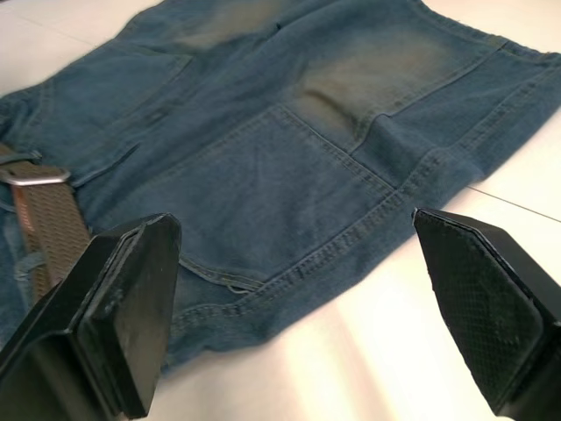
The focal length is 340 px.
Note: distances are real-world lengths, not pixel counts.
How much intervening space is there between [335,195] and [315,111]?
0.322 ft

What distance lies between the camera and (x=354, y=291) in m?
0.220

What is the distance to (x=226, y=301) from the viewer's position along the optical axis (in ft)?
0.716

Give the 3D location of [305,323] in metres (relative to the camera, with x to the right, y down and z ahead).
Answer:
(0.016, 0.072, 0.212)

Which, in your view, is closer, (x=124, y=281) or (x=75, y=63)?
(x=124, y=281)

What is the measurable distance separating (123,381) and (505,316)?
0.237ft

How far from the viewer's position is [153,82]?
37.8 cm

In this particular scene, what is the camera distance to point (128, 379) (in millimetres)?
63

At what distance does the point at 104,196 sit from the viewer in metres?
0.280

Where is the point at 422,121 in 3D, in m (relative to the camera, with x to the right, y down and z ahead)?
(0.118, -0.070, 0.282)

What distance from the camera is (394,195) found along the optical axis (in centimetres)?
24.9

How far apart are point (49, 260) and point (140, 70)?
264 mm

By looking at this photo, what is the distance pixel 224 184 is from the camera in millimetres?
287

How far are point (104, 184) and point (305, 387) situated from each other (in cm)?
22.4

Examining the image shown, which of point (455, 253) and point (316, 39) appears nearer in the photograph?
point (455, 253)

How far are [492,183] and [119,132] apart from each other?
1.065 feet

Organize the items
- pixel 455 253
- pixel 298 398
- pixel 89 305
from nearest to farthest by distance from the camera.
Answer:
1. pixel 89 305
2. pixel 455 253
3. pixel 298 398

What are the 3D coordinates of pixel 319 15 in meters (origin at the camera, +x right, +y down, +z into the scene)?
(0.044, -0.212, 0.379)

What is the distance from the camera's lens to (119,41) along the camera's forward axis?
1.486 feet

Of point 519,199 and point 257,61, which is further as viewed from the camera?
point 257,61

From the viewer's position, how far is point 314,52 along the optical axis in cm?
36.5

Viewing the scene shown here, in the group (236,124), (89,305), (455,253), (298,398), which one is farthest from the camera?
(236,124)

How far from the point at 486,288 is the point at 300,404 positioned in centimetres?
15.2
